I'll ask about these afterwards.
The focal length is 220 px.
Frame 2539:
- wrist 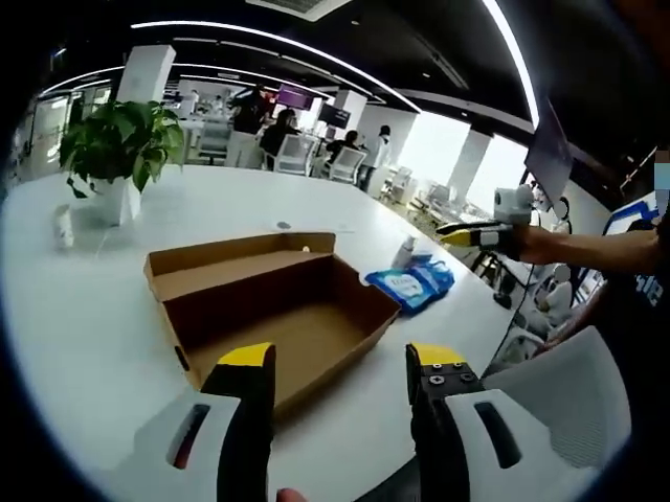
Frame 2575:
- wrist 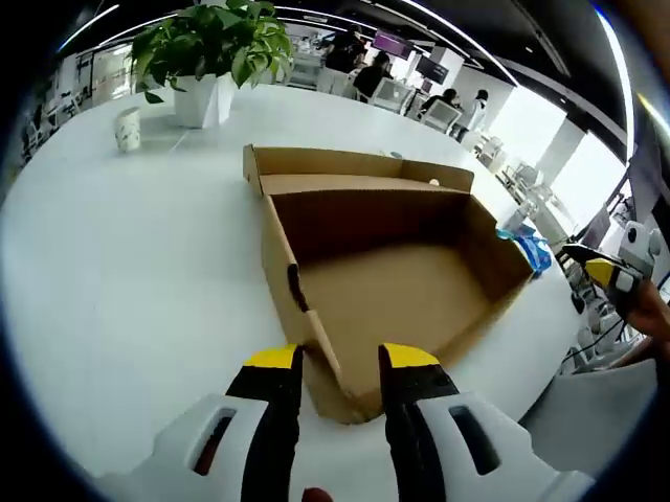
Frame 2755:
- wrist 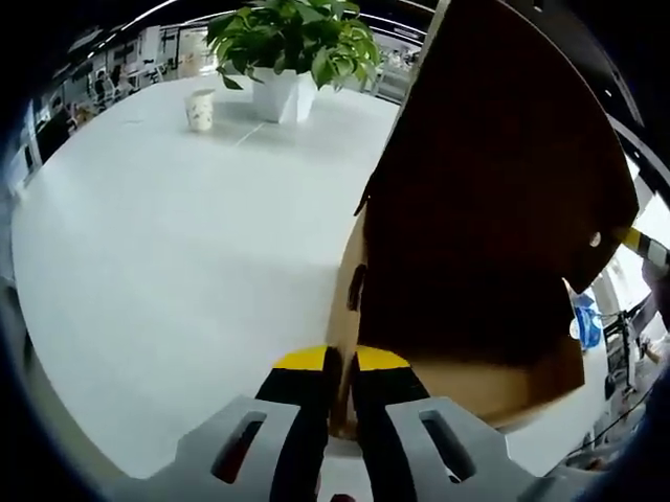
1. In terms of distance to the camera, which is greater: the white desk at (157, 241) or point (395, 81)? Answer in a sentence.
Point (395, 81) is farther.
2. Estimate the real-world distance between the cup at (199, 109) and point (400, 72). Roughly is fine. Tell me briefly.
Best guess: 2.99 m.
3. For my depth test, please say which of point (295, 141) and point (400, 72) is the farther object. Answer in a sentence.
It would be point (400, 72).
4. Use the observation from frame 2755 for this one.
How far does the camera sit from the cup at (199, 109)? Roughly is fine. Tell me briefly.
Approximately 0.30 m.
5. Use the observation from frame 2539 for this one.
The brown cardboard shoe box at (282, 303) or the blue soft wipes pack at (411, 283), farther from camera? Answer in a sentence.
That's the blue soft wipes pack.
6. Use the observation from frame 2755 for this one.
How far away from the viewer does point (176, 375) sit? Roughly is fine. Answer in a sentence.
The depth is 0.12 m.
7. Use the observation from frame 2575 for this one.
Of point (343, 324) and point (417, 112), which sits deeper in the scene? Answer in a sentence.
My answer is point (417, 112).
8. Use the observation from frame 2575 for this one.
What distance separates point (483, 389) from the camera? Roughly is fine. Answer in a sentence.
Its depth is about 0.19 m.
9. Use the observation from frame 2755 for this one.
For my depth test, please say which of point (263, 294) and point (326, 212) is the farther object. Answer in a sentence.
Point (326, 212) is farther.
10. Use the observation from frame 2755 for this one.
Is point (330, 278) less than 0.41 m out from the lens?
Yes.
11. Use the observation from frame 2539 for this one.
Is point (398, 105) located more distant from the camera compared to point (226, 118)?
Yes.
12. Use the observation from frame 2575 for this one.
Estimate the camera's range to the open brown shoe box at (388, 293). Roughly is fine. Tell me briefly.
0.23 m or so.
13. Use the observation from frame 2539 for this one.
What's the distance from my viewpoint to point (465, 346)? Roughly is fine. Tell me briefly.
Roughly 0.41 m.
